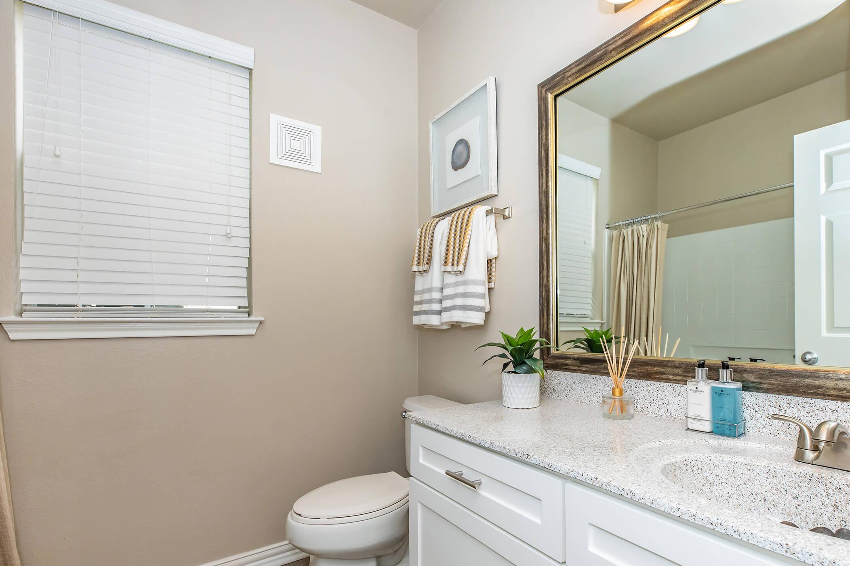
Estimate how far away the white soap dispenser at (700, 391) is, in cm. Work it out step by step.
Edge pixels: (701, 359), (698, 430)
Actual span: about 16.7 cm
Apparent span = sqrt((701 - 698)^2 + (430 - 359)^2) = 71 px
Focal length: about 450 px
Depth = focal length * actual span / apparent span = 450 * 16.7 / 71 = 105.8 cm
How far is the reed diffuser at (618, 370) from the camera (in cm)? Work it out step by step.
Edge pixels: (622, 334), (621, 419)
Actual span: about 23.1 cm
Apparent span = sqrt((622 - 621)^2 + (419 - 334)^2) = 85 px
Depth = focal length * actual span / apparent span = 450 * 23.1 / 85 = 122.3 cm
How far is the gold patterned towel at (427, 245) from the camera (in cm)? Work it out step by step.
Edge pixels: (432, 218), (418, 272)
Actual span: about 24.8 cm
Apparent span = sqrt((432 - 418)^2 + (272 - 218)^2) = 56 px
Depth = focal length * actual span / apparent span = 450 * 24.8 / 56 = 199.3 cm
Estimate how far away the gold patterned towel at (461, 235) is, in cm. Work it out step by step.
Edge pixels: (470, 206), (446, 272)
Actual span: about 27.8 cm
Apparent span = sqrt((470 - 446)^2 + (272 - 206)^2) = 70 px
Depth = focal length * actual span / apparent span = 450 * 27.8 / 70 = 178.7 cm
